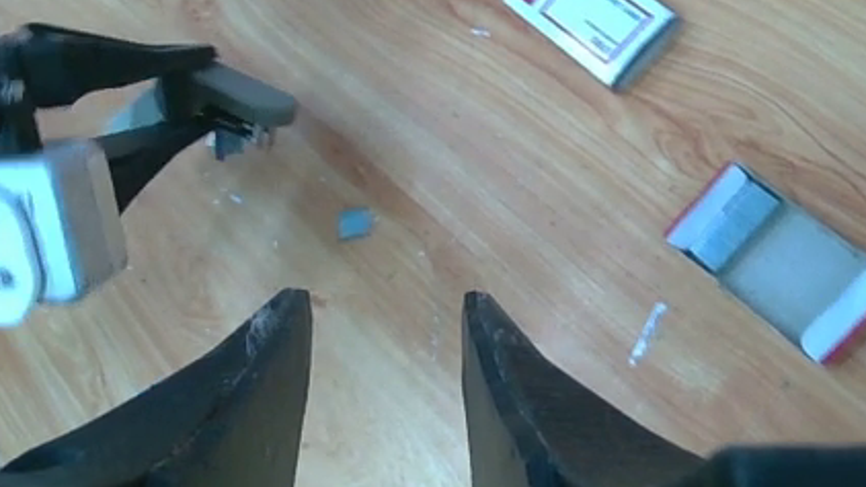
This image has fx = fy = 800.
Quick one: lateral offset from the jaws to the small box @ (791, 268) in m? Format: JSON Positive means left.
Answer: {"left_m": -0.139}
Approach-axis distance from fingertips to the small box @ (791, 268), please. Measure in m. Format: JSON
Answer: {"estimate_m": 0.085}
